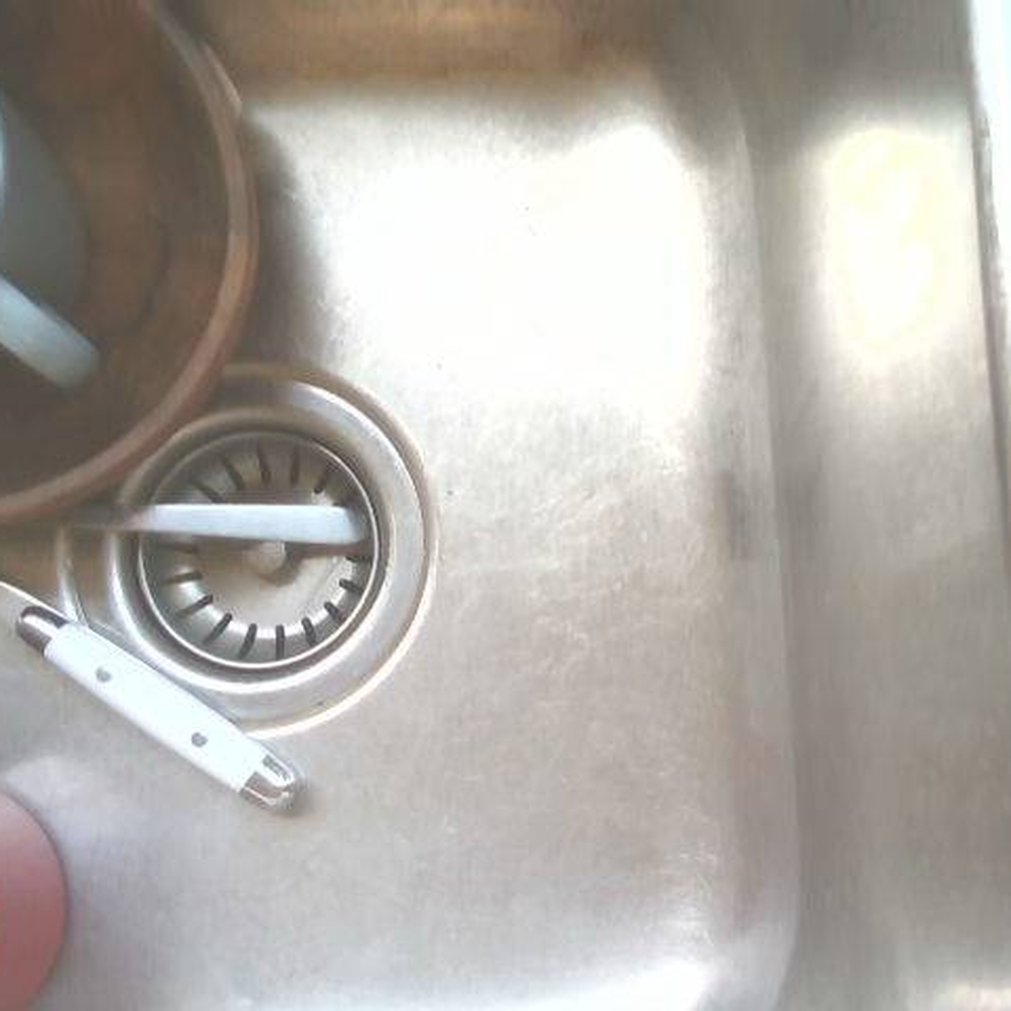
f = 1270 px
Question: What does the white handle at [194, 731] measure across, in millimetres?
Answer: 16 mm.

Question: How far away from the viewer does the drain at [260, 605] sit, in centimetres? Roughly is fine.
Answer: 42 cm.

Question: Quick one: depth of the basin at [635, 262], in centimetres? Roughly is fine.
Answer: 42 cm.

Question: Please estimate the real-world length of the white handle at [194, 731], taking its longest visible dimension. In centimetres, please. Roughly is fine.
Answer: 8 cm.

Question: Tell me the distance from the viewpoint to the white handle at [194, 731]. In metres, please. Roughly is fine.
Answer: 0.41 m.

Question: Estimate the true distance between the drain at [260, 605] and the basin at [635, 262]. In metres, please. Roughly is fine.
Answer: 0.17 m.

